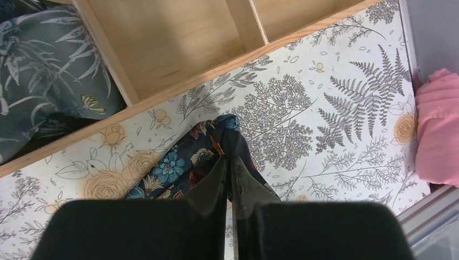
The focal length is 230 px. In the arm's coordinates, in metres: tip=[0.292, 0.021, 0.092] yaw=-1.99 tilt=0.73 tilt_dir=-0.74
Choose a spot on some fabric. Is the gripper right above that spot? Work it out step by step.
Fabric: at (204, 146)
Spot straight below the gripper: (209, 136)
Error right in the image ≈ -0.005 m
Error up in the image ≈ -0.009 m
Image right, in the arm's axes = (cos(yaw), sin(yaw)) = (cos(-1.99), sin(-1.99)) = (-0.407, -0.913)
Image up, in the arm's axes = (-sin(yaw), cos(yaw)) = (0.913, -0.407)
Move = error right × image right + error up × image up = -0.005 × (-0.407, -0.913) + (-0.009) × (0.913, -0.407) = (-0.006, 0.008) m
Goal = tip + move = (0.292, 0.021) + (-0.006, 0.008) = (0.286, 0.029) m
Distance to move = √((-0.006)² + 0.008²) = 0.010 m
Lined up (within 0.02 m)? 0.010 < 0.02, so yes
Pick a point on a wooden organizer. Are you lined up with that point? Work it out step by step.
Wooden organizer: at (171, 43)
Spot straight below the gripper: (209, 136)
Error right in the image ≈ -0.030 m
Error up in the image ≈ 0.085 m
Image right, in the arm's axes = (cos(yaw), sin(yaw)) = (cos(-1.99), sin(-1.99)) = (-0.407, -0.913)
Image up, in the arm's axes = (-sin(yaw), cos(yaw)) = (0.913, -0.407)
Move = error right × image right + error up × image up = -0.030 × (-0.407, -0.913) + 0.085 × (0.913, -0.407) = (0.090, -0.007) m
Goal = tip + move = (0.292, 0.021) + (0.090, -0.007) = (0.382, 0.014) m
Distance to move = √(0.090² + (-0.007)²) = 0.090 m
Lined up (within 0.02 m)? 0.090 ≥ 0.02, so no
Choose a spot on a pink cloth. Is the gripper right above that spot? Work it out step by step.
Pink cloth: at (437, 95)
Spot straight below the gripper: (209, 136)
Error right in the image ≈ 0.284 m
Error up in the image ≈ 0.035 m
Image right, in the arm's axes = (cos(yaw), sin(yaw)) = (cos(-1.99), sin(-1.99)) = (-0.407, -0.913)
Image up, in the arm's axes = (-sin(yaw), cos(yaw)) = (0.913, -0.407)
Move = error right × image right + error up × image up = 0.284 × (-0.407, -0.913) + 0.035 × (0.913, -0.407) = (-0.084, -0.274) m
Goal = tip + move = (0.292, 0.021) + (-0.084, -0.274) = (0.208, -0.253) m
Distance to move = √((-0.084)² + (-0.274)²) = 0.287 m
Lined up (within 0.02 m)? 0.287 ≥ 0.02, so no
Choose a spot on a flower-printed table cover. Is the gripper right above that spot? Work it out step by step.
Flower-printed table cover: at (319, 98)
Spot straight below the gripper: (209, 136)
Error right in the image ≈ 0.128 m
Error up in the image ≈ 0.033 m
Image right, in the arm's axes = (cos(yaw), sin(yaw)) = (cos(-1.99), sin(-1.99)) = (-0.407, -0.913)
Image up, in the arm's axes = (-sin(yaw), cos(yaw)) = (0.913, -0.407)
Move = error right × image right + error up × image up = 0.128 × (-0.407, -0.913) + 0.033 × (0.913, -0.407) = (-0.022, -0.130) m
Goal = tip + move = (0.292, 0.021) + (-0.022, -0.130) = (0.270, -0.109) m
Distance to move = √((-0.022)² + (-0.130)²) = 0.132 m
Lined up (within 0.02 m)? 0.132 ≥ 0.02, so no
